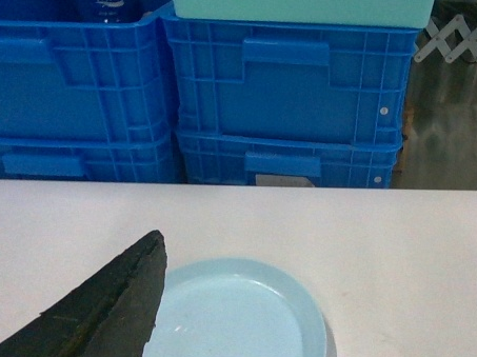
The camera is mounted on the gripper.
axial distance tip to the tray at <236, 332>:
16 centimeters
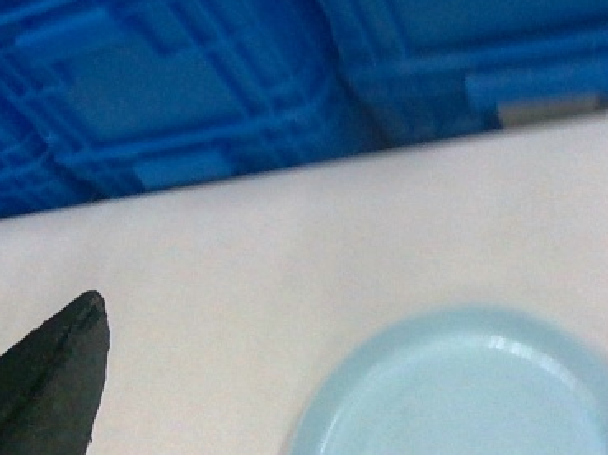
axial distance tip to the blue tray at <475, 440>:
15 centimeters
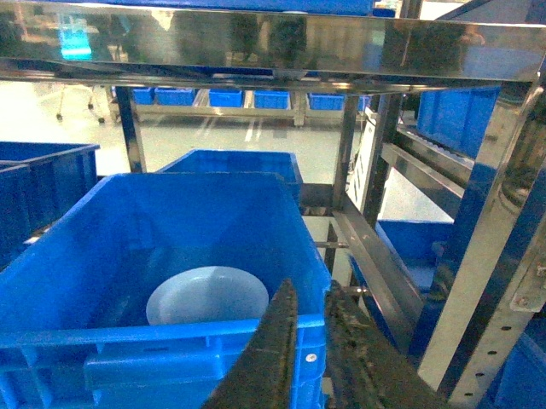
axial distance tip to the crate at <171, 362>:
10 centimeters
